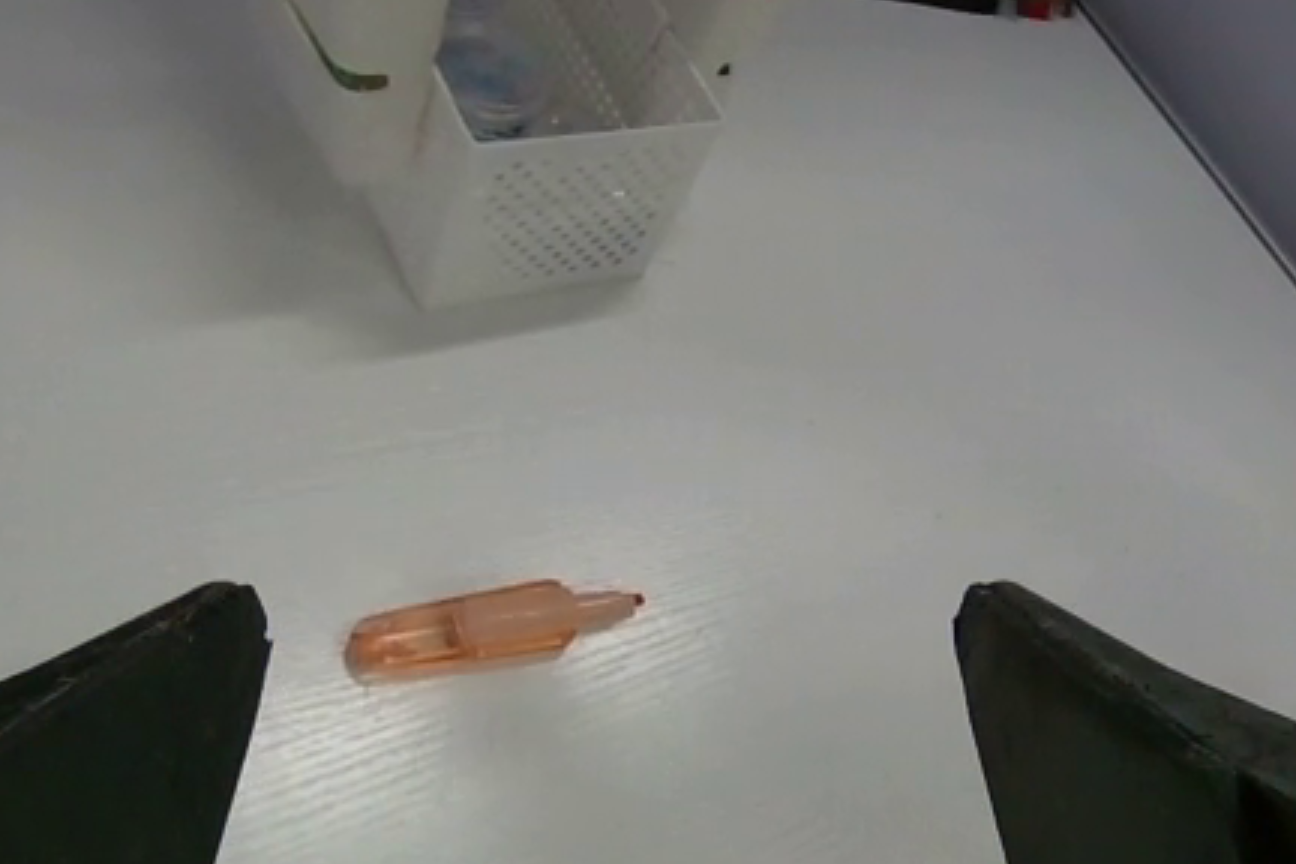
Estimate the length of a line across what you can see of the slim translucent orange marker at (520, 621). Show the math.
True size ≈ 11.8 cm
Edge pixels: (343, 657), (643, 597)
Size in the image = sqrt((643 - 343)^2 + (657 - 597)^2) = 306 px
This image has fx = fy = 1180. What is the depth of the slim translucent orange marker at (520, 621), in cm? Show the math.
Depth = focal length * true size / size in the image = 1180 * 11.8 / 306 = 45.5 cm
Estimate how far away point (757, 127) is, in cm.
65.6
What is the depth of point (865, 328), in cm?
60.5
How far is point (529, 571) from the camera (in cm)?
46.4
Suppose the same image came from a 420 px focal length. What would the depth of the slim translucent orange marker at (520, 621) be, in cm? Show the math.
Depth = focal length * true size / size in the image = 420 * 11.8 / 306 = 16.2 cm
